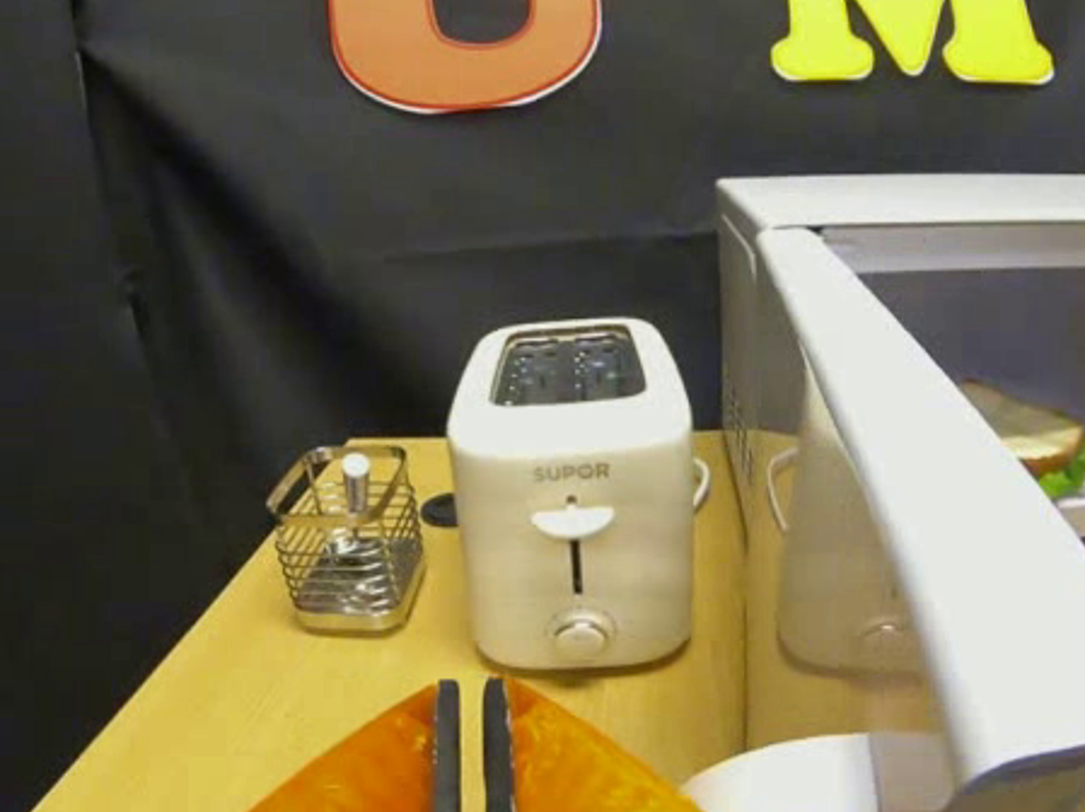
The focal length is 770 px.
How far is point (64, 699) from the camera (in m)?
0.628
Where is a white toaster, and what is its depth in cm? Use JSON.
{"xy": [566, 431], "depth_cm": 34.3}
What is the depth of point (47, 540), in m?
0.630
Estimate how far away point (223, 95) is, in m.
0.669
